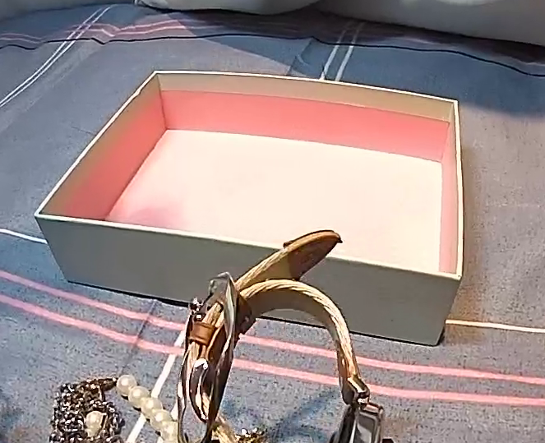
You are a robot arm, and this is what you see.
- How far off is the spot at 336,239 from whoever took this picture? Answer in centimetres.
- 13.7 centimetres
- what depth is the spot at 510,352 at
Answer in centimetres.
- 21.0 centimetres
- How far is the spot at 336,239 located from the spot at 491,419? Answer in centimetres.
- 11.4 centimetres
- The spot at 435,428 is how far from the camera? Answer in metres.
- 0.186 metres
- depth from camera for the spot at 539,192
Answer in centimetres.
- 28.5 centimetres
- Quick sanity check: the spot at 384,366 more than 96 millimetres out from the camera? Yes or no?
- yes
